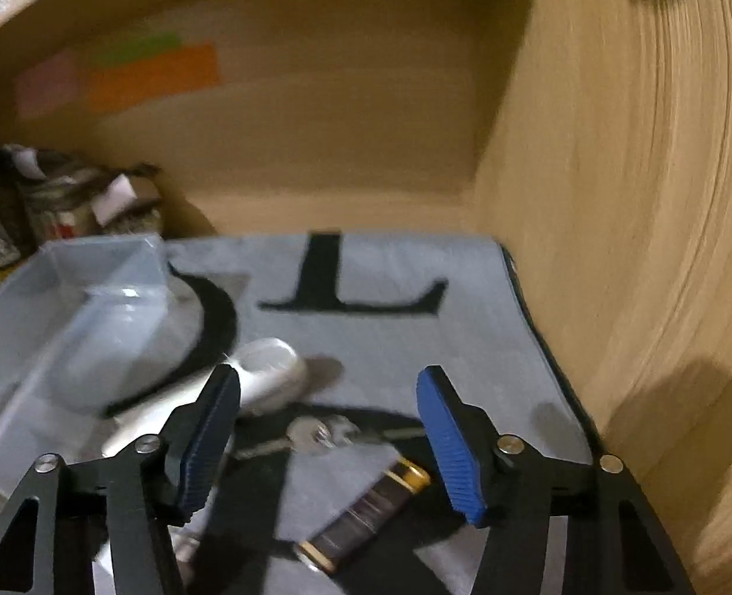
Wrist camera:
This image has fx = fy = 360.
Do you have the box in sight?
Yes
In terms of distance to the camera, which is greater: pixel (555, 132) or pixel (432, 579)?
pixel (555, 132)
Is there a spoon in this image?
No
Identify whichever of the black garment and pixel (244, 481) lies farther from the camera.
Not visible
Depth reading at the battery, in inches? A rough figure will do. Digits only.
6
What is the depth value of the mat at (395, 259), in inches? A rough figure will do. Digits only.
15
